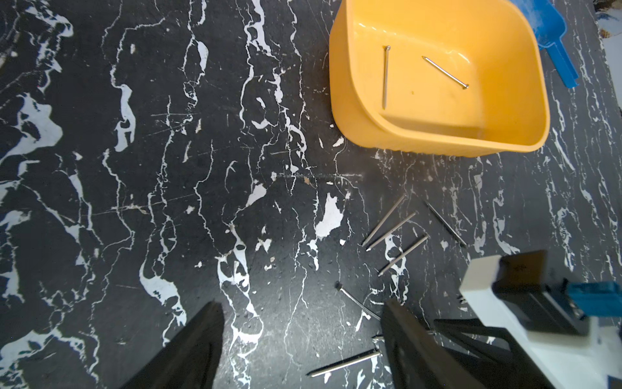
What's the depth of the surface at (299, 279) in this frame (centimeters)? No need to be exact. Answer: ~19 centimeters
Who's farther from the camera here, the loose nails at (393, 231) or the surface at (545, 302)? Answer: The loose nails at (393, 231)
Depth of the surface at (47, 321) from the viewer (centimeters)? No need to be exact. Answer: ~14 centimeters
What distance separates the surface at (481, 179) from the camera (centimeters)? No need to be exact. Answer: ~28 centimeters
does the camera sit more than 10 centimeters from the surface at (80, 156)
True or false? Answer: True
